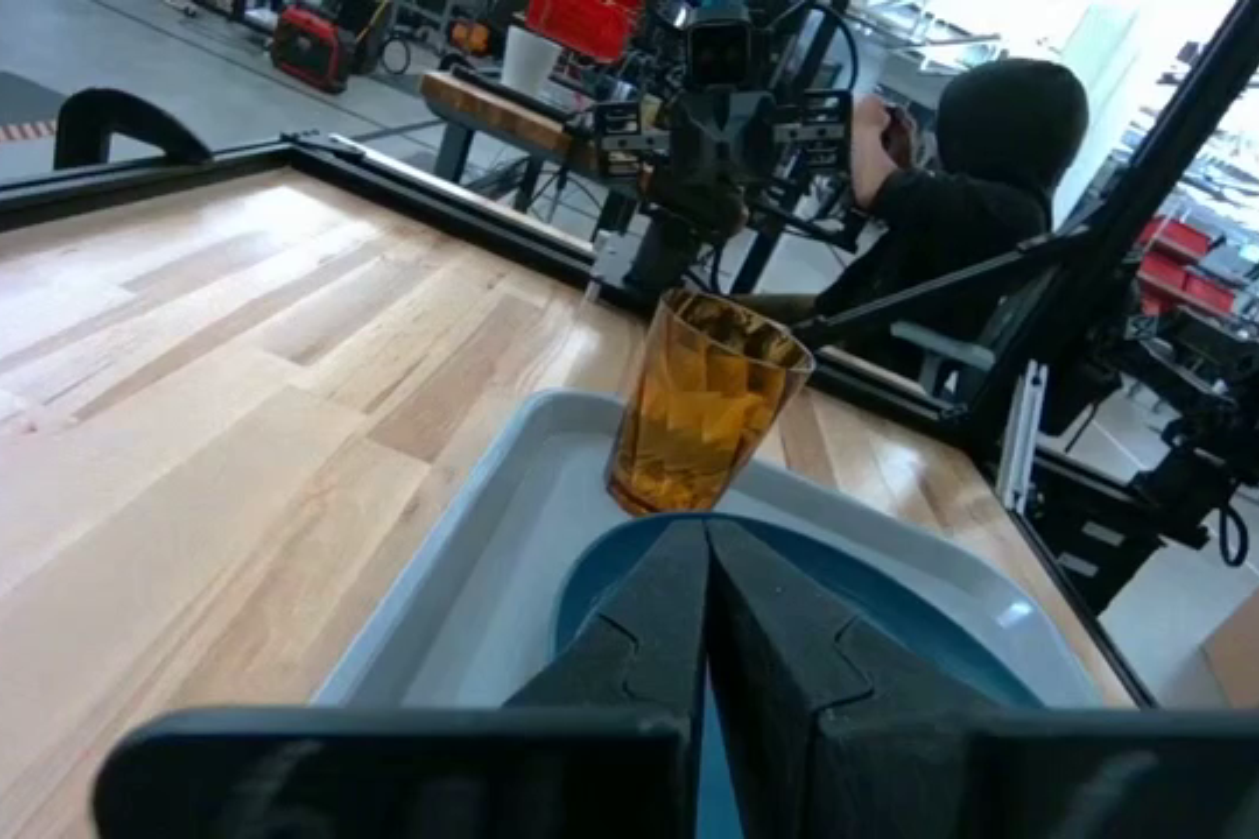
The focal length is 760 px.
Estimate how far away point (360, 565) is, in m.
0.316
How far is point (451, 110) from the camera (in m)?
1.694
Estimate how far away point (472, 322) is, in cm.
57.4
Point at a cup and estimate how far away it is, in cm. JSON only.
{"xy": [726, 364], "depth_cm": 39.8}
